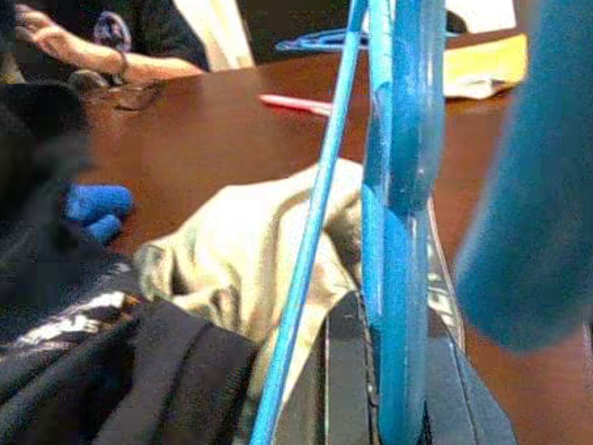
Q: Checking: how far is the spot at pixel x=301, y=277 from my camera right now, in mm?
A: 119 millimetres
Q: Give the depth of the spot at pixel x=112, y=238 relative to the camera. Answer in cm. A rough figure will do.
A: 40 centimetres
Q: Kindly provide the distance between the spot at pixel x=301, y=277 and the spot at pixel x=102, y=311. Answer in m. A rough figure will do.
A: 0.12 metres
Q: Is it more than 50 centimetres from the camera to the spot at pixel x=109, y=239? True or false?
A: False
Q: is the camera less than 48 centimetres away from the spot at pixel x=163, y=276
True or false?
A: True
